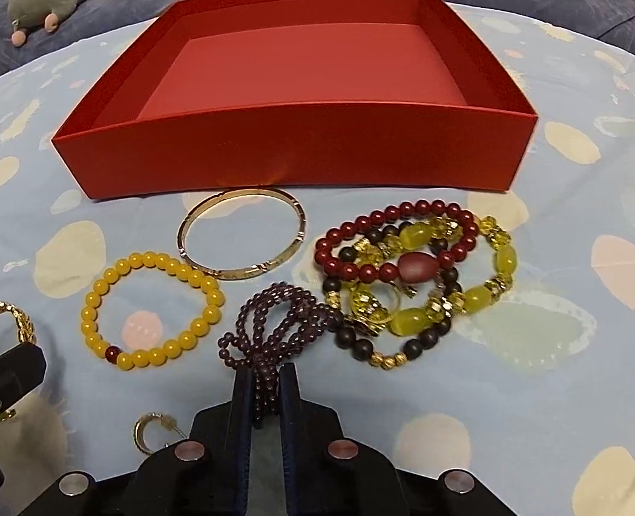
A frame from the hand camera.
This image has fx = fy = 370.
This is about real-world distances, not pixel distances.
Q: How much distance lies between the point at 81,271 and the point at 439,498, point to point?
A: about 187 mm
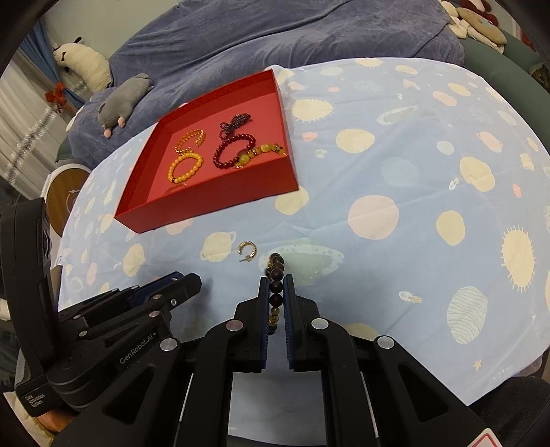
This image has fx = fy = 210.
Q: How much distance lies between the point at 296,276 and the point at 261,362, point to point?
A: about 118 mm
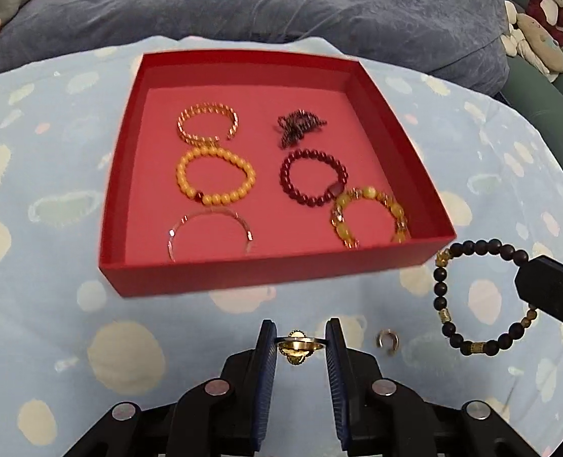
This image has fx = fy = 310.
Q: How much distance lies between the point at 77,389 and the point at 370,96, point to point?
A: about 371 mm
